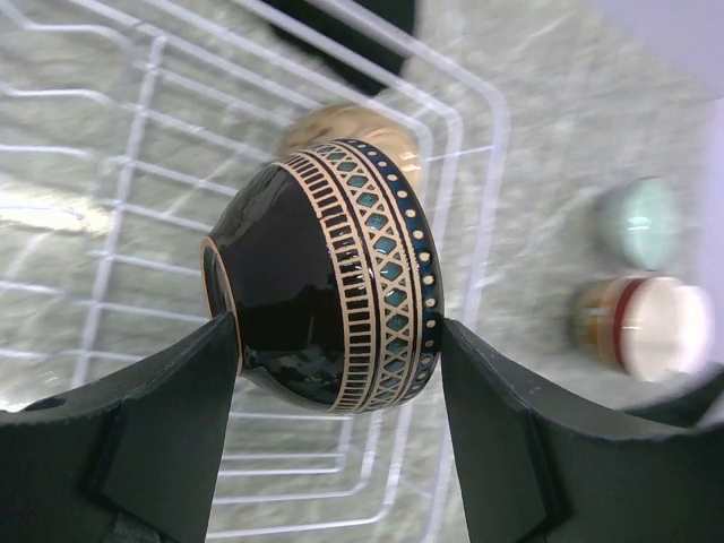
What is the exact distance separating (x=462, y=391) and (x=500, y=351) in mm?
417

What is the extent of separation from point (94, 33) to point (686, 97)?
80.0cm

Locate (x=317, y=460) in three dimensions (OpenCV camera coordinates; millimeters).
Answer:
(-36, 155, 367)

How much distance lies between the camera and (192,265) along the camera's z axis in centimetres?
31.1

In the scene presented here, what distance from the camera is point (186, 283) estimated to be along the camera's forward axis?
0.309 meters

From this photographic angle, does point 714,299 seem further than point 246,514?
Yes

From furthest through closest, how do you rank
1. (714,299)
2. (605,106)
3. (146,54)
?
(714,299) > (605,106) > (146,54)

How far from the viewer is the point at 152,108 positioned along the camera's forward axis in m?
0.294

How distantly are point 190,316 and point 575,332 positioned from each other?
0.454 meters

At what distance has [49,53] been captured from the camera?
265 millimetres

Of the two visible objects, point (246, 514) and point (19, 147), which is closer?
point (246, 514)

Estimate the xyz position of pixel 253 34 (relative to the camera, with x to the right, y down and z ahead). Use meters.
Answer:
(-0.080, -0.180, 0.329)

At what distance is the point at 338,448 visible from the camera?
0.377 metres

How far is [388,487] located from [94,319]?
286 millimetres

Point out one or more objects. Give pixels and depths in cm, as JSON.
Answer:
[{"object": "teal bowl", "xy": [638, 220], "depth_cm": 53.8}, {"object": "red-striped bowl", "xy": [645, 328], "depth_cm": 45.9}, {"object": "dark brown patterned bowl", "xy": [328, 300], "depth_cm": 13.3}]

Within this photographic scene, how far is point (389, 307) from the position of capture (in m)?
0.136

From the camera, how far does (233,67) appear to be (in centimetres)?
32.2

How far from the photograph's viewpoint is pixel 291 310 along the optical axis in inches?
5.41
